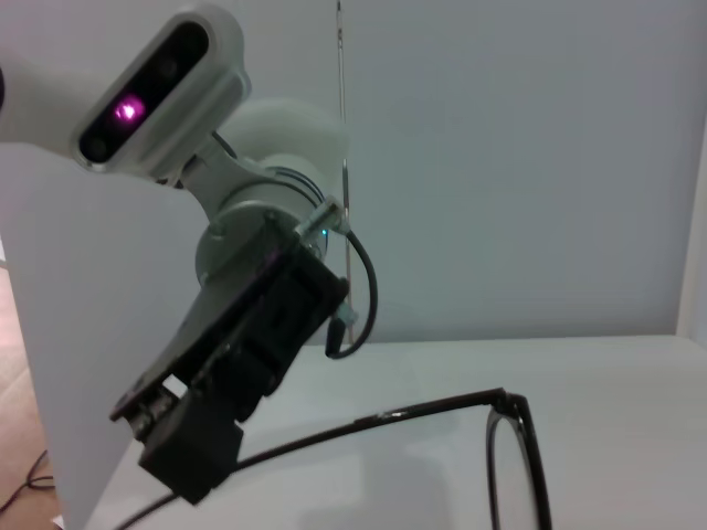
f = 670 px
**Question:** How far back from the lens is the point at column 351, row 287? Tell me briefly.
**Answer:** I'd estimate 79.3 cm.

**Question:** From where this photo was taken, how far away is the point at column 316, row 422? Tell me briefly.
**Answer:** The camera is 63.3 cm from the point at column 316, row 422.

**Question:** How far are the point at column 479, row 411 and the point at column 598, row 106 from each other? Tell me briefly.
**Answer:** Estimated: 35.2 cm.

